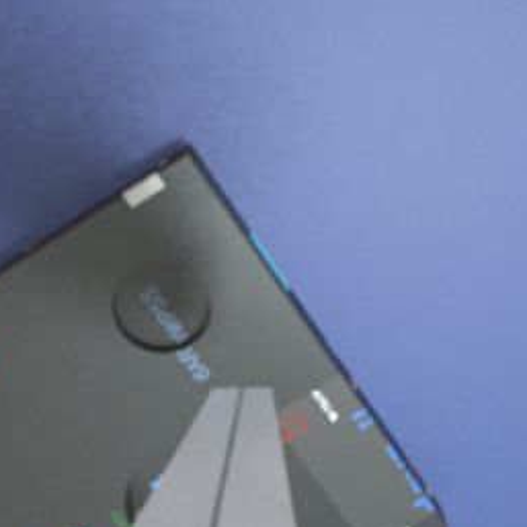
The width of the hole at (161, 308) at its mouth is 19 mm.
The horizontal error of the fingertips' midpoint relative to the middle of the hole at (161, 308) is 17 mm.
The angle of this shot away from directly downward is 20 deg.
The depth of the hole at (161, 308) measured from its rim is 4 mm.
